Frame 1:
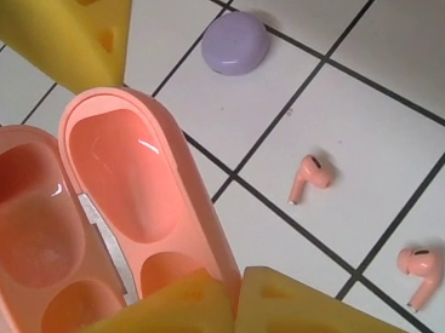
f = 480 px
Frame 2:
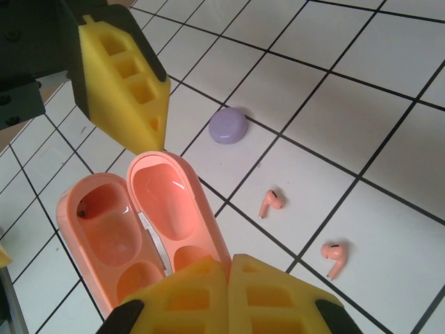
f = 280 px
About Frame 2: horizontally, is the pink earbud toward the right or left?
right
